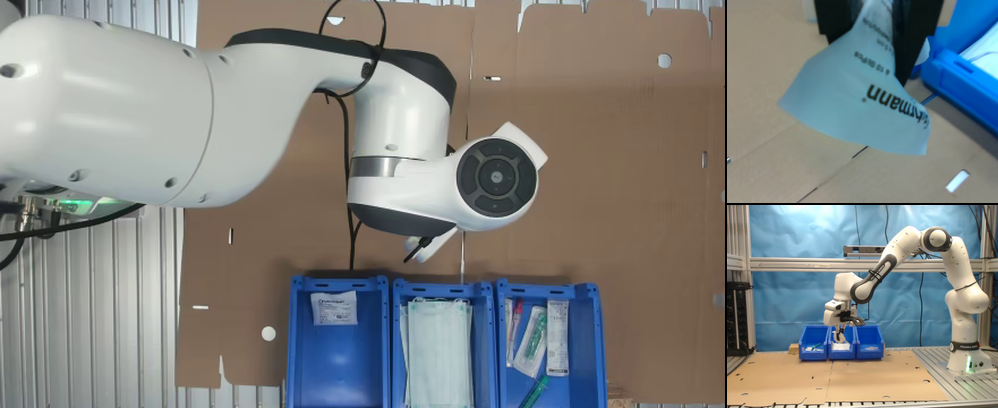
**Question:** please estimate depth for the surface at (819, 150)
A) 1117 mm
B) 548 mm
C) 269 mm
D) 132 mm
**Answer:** C

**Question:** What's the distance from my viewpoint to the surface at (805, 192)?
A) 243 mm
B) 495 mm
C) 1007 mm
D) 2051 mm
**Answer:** A

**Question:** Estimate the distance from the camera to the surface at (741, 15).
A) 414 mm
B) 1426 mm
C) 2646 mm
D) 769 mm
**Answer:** A

